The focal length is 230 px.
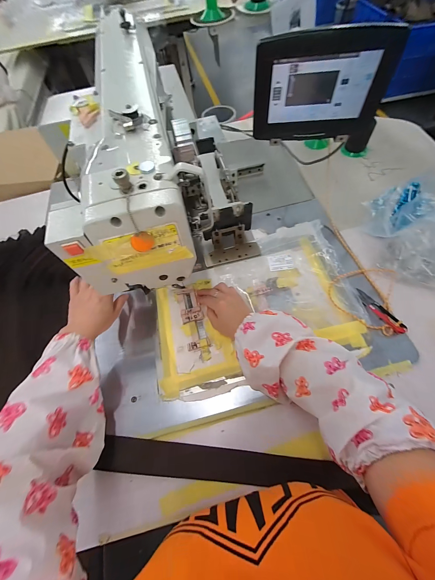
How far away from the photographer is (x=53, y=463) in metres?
0.248

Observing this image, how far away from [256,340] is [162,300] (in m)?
0.217

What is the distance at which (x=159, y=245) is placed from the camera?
27.7cm

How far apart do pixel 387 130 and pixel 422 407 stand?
28.20 inches

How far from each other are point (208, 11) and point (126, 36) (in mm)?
339

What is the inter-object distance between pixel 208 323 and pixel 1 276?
45.1 cm

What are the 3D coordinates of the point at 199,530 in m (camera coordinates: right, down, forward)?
(-0.017, 0.232, 0.220)

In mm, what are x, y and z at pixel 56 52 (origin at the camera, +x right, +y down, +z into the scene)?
(-1095, -1615, 1551)

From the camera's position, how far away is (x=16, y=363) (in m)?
0.405

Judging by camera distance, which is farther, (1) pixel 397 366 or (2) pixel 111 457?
(1) pixel 397 366

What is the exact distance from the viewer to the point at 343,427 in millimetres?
255

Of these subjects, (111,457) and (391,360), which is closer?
(111,457)

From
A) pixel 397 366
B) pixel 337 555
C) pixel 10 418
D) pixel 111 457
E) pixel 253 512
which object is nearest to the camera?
pixel 337 555

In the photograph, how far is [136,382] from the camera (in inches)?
15.84

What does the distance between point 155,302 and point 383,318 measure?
1.426 feet

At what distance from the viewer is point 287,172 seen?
2.004 feet

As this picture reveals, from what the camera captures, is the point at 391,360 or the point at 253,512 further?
the point at 391,360

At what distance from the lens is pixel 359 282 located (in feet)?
1.517

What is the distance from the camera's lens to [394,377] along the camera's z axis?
38.6cm

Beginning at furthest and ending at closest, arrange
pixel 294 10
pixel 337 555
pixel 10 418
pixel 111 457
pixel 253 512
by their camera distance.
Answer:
pixel 294 10
pixel 111 457
pixel 10 418
pixel 253 512
pixel 337 555

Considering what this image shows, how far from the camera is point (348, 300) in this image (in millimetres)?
440

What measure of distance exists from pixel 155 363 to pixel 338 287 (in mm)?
380

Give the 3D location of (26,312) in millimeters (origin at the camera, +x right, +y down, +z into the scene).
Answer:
(-364, 42, 436)
